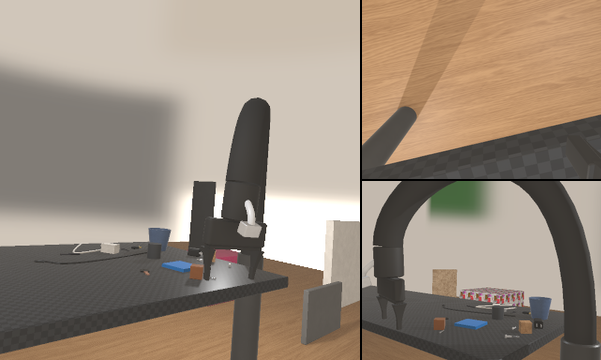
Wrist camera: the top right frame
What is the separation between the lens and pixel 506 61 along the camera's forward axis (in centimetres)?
87.6

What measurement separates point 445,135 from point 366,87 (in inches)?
15.46

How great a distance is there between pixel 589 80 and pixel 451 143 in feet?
2.22

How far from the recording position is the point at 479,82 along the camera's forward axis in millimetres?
906

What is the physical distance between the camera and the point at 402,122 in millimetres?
829

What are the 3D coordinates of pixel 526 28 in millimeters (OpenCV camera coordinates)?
(179, -241, 834)

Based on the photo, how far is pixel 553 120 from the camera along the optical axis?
0.95 meters

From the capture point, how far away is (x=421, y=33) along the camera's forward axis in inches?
33.48

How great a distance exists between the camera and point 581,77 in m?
0.89

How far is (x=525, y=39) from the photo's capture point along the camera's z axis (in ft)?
2.78

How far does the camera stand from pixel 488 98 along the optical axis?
92.6 centimetres

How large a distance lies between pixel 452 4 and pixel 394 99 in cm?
46.3

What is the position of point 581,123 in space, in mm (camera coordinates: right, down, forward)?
(79, 27, 165)

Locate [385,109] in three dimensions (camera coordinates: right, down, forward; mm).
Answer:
(-413, 87, 951)

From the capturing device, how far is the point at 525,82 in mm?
901
